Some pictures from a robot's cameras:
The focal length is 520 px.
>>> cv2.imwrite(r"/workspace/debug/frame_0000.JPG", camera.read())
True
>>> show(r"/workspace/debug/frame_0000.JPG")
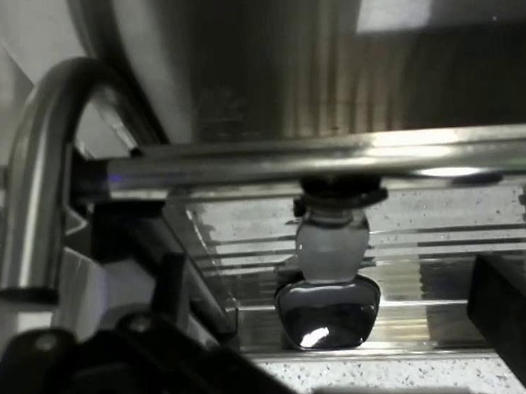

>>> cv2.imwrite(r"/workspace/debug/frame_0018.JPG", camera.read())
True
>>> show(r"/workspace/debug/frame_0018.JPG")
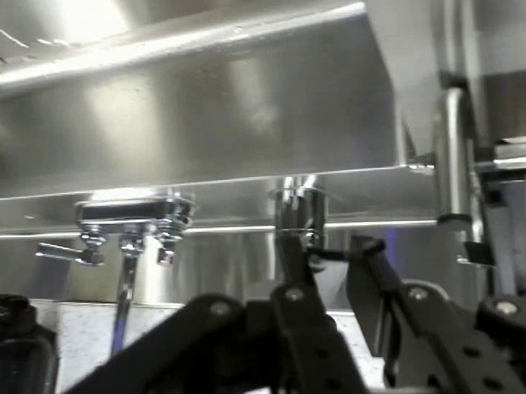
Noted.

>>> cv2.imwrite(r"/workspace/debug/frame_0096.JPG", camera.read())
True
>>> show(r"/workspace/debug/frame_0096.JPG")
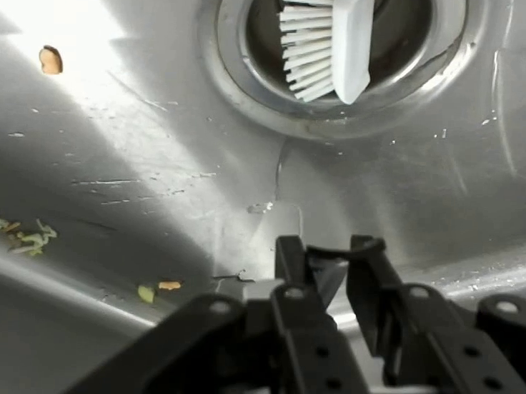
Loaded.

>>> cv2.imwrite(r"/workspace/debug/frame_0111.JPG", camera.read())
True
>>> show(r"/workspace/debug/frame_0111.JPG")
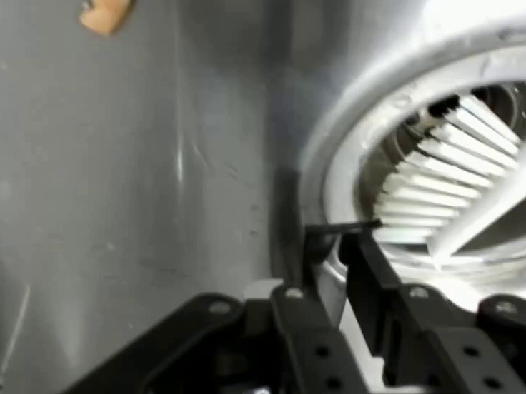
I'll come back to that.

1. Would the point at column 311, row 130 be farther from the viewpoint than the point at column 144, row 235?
Nope
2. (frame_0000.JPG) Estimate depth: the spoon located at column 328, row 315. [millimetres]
Maybe 270 millimetres.
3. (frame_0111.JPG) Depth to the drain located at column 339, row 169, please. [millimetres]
Roughly 187 millimetres from the viewpoint.
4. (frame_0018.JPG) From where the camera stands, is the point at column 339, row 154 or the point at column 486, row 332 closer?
Closer: the point at column 486, row 332
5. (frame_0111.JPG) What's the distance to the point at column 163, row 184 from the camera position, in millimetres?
Roughly 189 millimetres.
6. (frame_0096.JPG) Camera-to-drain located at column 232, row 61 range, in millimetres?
Somewhere near 259 millimetres.
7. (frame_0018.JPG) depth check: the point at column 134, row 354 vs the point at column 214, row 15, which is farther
Looks like the point at column 214, row 15.
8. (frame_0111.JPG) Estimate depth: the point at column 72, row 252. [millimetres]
214 millimetres from the camera.
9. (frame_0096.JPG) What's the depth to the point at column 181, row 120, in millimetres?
Close to 293 millimetres.
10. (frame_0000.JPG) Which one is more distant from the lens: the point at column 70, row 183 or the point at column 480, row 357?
The point at column 480, row 357 lies farther out.
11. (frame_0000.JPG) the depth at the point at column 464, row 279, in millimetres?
That's 319 millimetres.
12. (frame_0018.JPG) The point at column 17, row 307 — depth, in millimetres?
652 millimetres, roughly.
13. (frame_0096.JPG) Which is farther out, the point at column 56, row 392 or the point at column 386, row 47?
The point at column 56, row 392 is more distant.
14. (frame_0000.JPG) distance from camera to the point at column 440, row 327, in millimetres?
Depth: 369 millimetres.
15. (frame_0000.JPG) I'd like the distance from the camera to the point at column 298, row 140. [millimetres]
That's 135 millimetres.
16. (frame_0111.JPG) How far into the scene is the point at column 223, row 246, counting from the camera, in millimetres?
214 millimetres, roughly.
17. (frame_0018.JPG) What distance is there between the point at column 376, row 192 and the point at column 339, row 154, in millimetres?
Approximately 65 millimetres.
